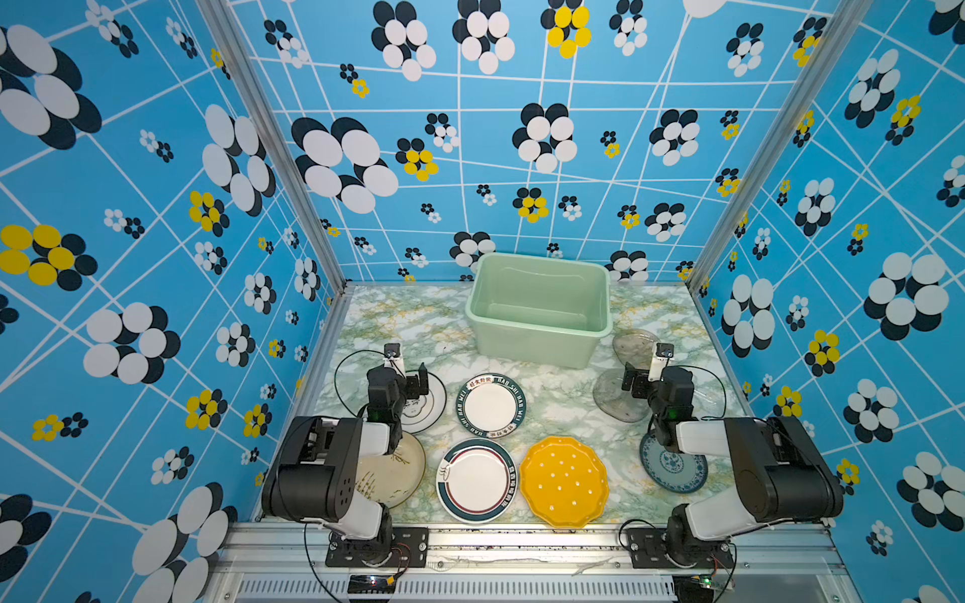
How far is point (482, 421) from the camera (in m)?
0.920
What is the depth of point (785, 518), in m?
0.450
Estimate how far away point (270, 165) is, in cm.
90.1
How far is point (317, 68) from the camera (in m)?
0.792
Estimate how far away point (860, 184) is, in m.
0.701
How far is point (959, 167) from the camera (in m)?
0.552
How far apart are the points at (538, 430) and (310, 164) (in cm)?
89.0
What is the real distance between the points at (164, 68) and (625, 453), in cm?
116.6
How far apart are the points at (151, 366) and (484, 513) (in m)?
0.661
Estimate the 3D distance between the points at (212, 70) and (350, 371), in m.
0.715
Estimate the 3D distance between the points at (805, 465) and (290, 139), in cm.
116.3
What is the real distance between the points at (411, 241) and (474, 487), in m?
0.727
